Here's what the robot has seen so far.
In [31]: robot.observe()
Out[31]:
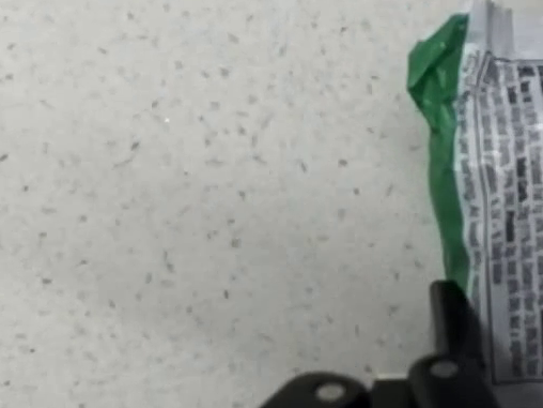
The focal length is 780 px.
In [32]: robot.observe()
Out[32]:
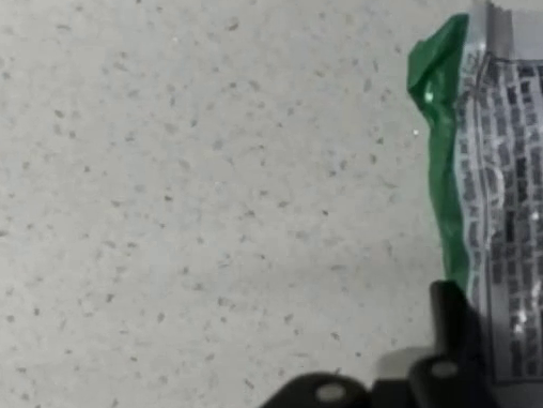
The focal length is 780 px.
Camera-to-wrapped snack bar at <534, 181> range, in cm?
14.8 cm.
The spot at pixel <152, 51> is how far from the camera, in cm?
23.5 cm.
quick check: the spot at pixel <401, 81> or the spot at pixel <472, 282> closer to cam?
The spot at pixel <472, 282>.
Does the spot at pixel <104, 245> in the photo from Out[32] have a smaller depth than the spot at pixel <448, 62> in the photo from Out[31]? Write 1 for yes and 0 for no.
0
